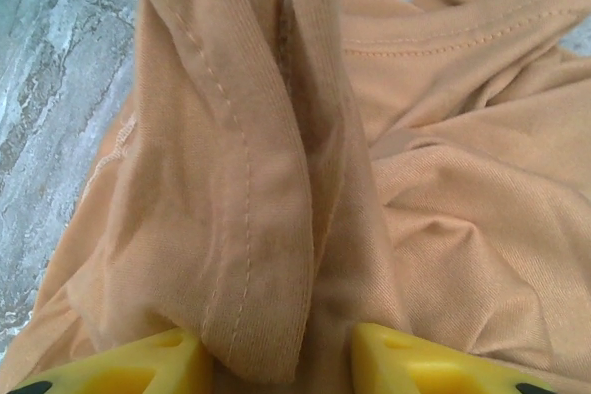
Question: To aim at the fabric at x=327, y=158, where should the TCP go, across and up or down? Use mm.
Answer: Right by 10 millimetres and up by 43 millimetres.

